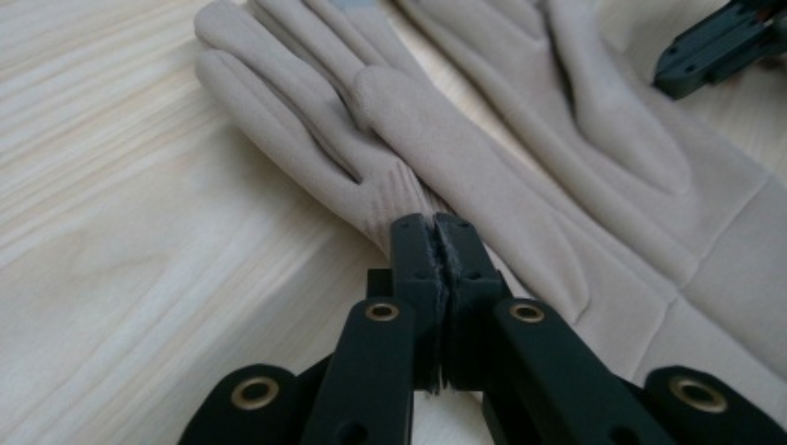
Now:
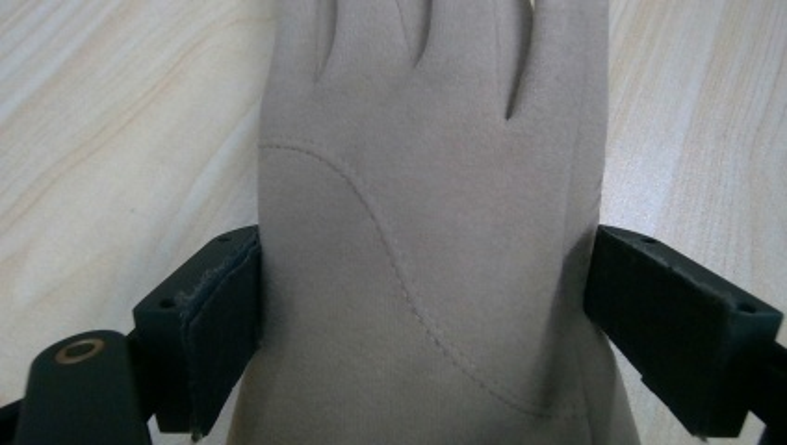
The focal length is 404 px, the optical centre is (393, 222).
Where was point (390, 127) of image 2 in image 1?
[481, 146]
